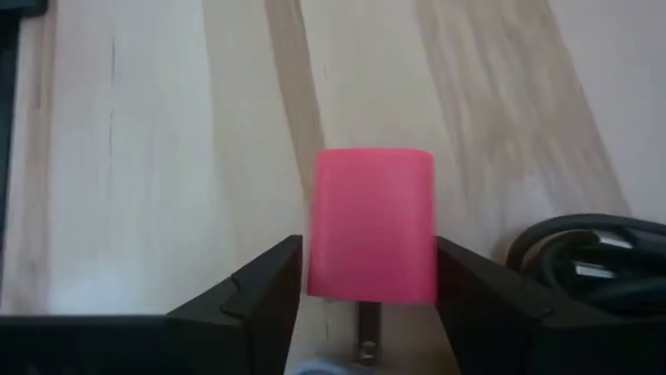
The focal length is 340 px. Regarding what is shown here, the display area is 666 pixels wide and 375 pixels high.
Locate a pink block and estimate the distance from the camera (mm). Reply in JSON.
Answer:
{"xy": [372, 225], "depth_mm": 92}

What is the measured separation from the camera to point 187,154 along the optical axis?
13.1cm

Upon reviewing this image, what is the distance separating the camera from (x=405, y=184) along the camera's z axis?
0.307 feet

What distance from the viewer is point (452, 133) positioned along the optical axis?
0.115 m

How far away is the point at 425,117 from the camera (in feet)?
0.387

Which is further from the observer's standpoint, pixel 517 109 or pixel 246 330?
pixel 517 109

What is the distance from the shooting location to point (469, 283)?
3.13 inches

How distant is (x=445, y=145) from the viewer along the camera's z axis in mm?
115

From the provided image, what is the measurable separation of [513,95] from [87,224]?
166mm

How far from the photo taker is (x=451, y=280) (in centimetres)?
8.9

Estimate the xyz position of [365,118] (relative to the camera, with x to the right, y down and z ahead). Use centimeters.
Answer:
(1.1, -2.6, 12.2)

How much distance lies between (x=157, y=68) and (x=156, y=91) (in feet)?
0.035

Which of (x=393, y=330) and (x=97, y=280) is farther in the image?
(x=97, y=280)

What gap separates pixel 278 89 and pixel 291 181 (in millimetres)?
38

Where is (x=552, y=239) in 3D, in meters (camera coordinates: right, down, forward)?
(0.059, 0.013, 0.092)

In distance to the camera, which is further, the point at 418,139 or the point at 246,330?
the point at 418,139

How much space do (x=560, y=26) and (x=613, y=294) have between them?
90mm

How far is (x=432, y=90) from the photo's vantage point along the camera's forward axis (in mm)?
120
